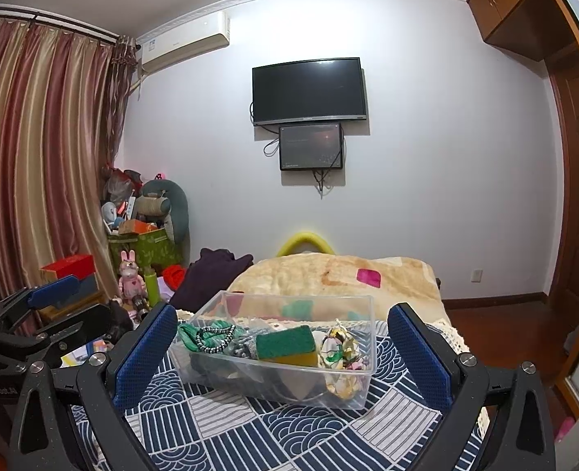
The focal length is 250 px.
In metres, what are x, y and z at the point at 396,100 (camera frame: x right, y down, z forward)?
(0.699, -0.865, 1.362)

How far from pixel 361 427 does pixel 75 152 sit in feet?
7.008

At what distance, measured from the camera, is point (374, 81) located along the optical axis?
4.484 ft

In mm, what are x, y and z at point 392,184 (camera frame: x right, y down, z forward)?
(658, -321, 1496)

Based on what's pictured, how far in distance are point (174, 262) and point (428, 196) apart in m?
1.857

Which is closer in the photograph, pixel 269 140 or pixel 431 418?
pixel 431 418

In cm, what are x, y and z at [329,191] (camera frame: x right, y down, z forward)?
(25.8, -28.1, 160.2)

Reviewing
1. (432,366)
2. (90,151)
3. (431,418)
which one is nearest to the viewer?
(432,366)

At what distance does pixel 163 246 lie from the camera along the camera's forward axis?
165.8cm

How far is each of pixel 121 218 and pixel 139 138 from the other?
76.5 cm

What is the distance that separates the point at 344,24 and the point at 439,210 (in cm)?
145.8

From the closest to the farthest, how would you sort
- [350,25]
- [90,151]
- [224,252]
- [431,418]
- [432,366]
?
[432,366] → [431,418] → [224,252] → [350,25] → [90,151]

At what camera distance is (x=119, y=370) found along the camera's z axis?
62 millimetres

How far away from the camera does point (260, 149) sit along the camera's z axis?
1.644 m

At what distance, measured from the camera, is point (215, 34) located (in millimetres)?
1371

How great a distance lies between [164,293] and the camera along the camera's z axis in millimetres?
1086

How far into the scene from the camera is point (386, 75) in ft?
4.380

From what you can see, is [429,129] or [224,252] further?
[429,129]

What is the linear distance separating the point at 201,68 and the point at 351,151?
1.333 m

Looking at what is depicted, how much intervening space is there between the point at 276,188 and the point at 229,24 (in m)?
1.427

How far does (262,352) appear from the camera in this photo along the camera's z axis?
0.825 feet

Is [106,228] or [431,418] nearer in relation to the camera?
[431,418]

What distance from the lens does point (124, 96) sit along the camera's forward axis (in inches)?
66.32
